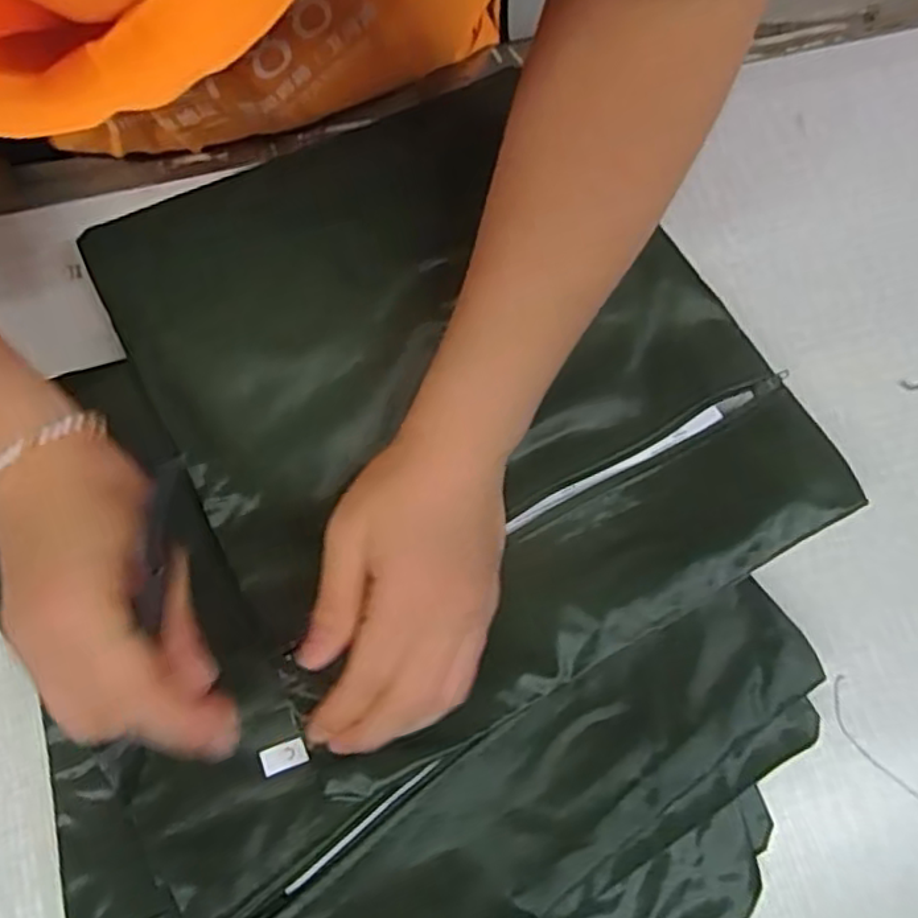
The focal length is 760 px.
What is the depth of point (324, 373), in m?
0.334
